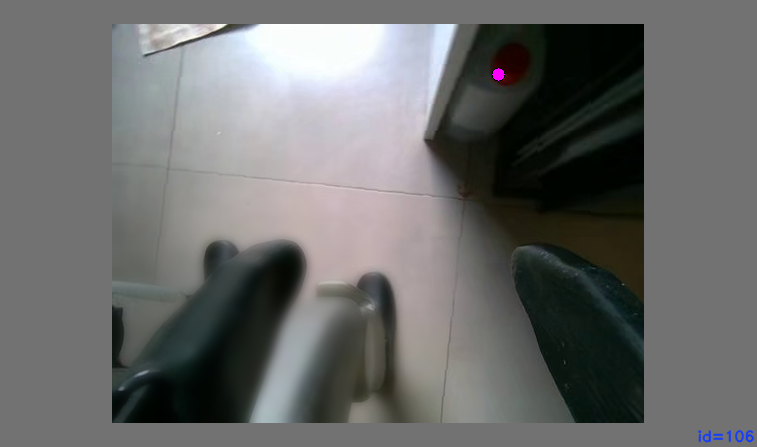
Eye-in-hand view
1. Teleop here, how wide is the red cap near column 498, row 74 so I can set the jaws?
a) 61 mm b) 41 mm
b
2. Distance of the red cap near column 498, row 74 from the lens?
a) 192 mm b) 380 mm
b
